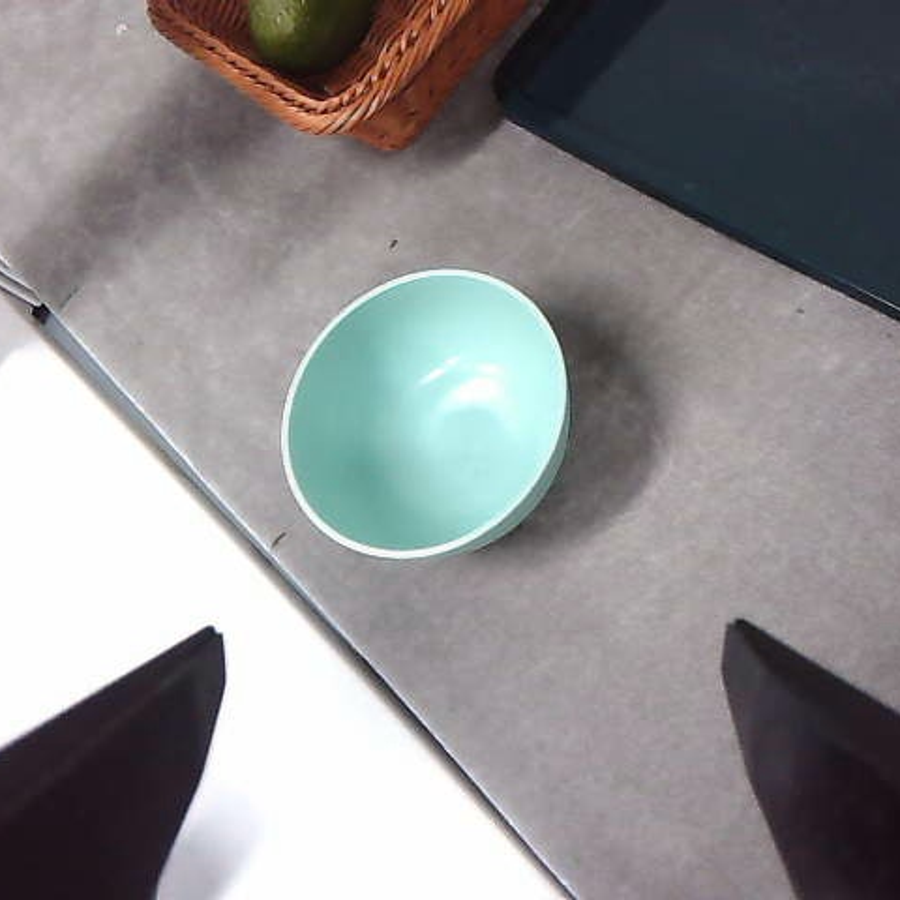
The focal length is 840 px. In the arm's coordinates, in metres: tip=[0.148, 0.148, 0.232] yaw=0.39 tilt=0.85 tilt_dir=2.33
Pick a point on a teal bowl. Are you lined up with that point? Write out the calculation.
Teal bowl: at (424, 435)
Going straight down, the gripper lands at: (697, 750)
Error right in the picture ≈ -0.107 m
Error up in the picture ≈ 0.135 m
Picture right, in the arm's axes = (cos(yaw), sin(yaw)) = (cos(0.39), sin(0.39)) = (0.925, 0.380)
Picture up, in the arm's axes = (-sin(yaw), cos(yaw)) = (-0.380, 0.925)
Move = error right · picture right + error up · picture up = -0.107 · (0.925, 0.380) + 0.135 · (-0.380, 0.925) = (-0.150, 0.084) m
Target = tip + move = (0.148, 0.148) + (-0.150, 0.084) = (-0.002, 0.232) m
Distance to move = √((-0.150)² + 0.084²) = 0.172 m
Lined up (within 0.02 m)? 0.172 ≥ 0.02, so no
